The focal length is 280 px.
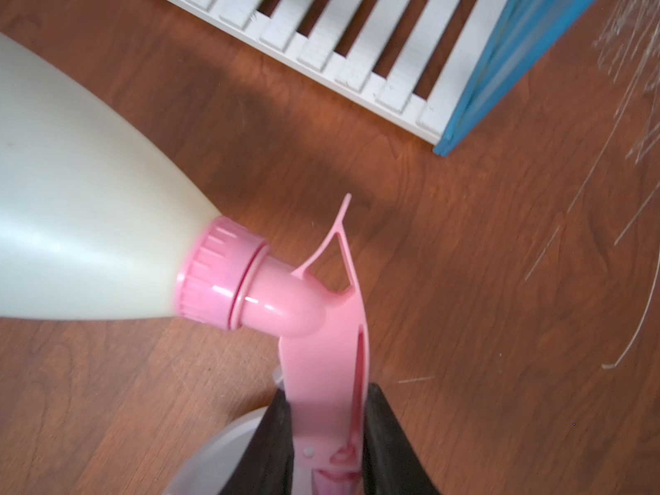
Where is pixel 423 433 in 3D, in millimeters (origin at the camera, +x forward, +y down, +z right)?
(185, 114, 61)

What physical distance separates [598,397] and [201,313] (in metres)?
0.256

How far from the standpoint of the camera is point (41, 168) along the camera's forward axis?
0.220 feet

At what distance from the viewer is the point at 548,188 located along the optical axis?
205 mm

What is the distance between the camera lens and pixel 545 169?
207 mm

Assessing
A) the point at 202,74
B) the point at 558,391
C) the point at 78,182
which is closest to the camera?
the point at 78,182

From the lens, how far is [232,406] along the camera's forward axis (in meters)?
0.188

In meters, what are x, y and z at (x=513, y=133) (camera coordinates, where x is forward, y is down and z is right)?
(0.210, -0.081, 0.140)

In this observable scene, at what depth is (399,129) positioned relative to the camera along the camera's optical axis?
21.0 cm

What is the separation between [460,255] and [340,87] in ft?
0.468

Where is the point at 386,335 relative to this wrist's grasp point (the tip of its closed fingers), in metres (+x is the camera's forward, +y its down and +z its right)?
(0.096, 0.007, 0.038)

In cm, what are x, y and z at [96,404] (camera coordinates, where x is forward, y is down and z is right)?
(18.9, 9.8, -15.7)

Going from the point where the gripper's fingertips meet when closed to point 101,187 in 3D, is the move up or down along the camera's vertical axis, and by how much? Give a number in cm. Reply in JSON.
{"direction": "up", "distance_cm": 6.4}

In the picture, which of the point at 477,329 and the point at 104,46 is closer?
the point at 477,329

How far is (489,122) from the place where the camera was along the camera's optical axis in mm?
211

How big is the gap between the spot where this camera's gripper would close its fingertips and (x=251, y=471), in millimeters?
39

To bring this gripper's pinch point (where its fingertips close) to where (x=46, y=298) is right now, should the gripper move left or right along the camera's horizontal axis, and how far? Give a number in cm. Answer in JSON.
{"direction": "left", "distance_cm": 7.6}

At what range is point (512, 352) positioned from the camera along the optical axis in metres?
0.192

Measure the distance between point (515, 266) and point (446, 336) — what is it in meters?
0.069

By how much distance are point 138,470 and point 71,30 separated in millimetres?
313

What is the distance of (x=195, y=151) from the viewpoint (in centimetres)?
20.8

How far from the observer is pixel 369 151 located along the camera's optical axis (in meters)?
0.208

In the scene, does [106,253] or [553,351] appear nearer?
[106,253]

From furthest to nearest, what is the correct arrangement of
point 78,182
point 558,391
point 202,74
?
point 202,74
point 558,391
point 78,182

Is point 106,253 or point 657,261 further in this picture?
point 657,261

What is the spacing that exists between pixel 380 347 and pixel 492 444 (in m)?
0.093

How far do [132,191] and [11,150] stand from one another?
0.024 m
